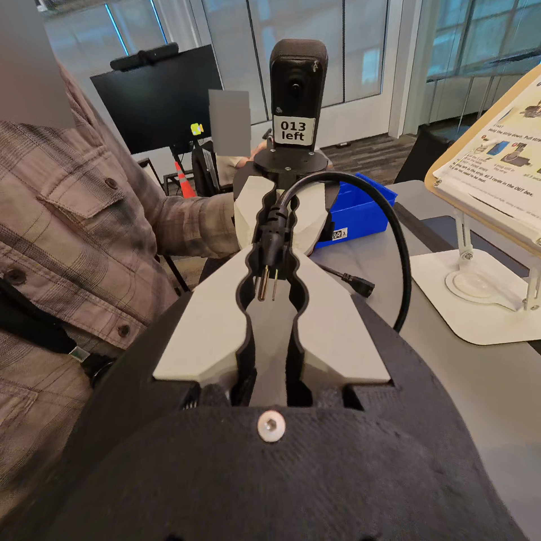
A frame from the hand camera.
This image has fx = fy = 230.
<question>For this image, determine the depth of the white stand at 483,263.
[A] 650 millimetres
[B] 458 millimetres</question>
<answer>B</answer>
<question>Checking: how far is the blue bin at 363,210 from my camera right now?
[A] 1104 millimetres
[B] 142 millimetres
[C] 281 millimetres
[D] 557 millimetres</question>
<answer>D</answer>
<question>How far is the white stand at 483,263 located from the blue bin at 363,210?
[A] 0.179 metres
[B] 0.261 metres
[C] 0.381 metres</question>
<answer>B</answer>
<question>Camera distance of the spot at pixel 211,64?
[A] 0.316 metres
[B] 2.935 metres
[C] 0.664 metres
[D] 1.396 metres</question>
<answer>B</answer>
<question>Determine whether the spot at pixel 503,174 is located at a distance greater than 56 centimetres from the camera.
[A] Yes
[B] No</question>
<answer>B</answer>
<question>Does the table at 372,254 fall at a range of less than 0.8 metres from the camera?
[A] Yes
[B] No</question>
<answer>A</answer>
